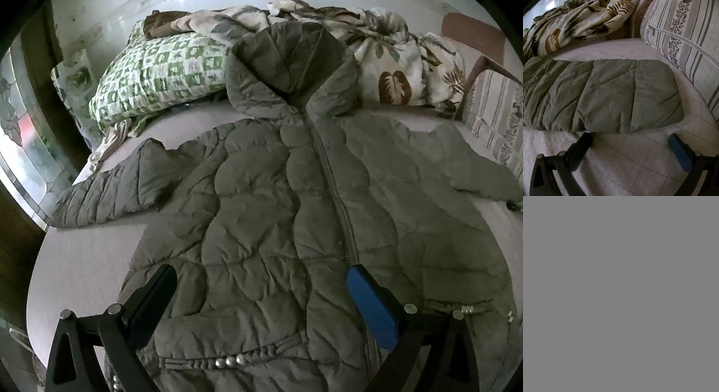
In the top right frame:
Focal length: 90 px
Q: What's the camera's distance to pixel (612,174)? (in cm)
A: 8.2
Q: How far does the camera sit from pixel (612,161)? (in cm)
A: 9.2
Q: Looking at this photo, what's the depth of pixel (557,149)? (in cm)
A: 10.0
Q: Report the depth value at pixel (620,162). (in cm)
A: 9.1
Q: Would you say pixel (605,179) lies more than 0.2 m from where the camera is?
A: Nope.
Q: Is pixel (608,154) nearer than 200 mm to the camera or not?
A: Yep.
